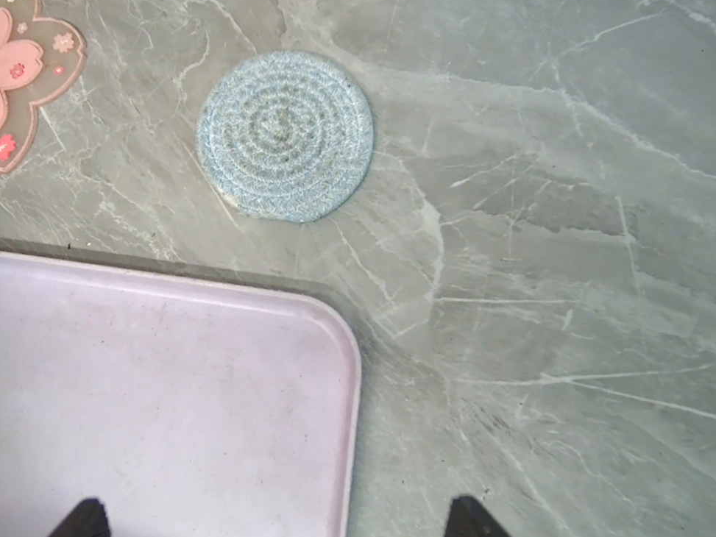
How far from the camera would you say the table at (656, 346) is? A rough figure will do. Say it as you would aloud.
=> Twenty-seven centimetres
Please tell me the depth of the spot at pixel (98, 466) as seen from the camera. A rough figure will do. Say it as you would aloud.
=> Twenty-four centimetres
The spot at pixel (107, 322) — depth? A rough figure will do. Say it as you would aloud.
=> Twenty-six centimetres
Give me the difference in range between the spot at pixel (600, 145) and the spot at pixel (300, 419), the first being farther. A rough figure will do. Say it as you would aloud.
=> Five centimetres
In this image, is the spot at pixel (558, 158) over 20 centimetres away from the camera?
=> Yes
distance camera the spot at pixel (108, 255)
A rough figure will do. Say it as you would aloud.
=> Twenty-seven centimetres
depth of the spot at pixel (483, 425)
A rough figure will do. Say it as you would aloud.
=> Twenty-six centimetres
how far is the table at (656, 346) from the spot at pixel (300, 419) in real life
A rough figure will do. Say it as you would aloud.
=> Eighteen centimetres
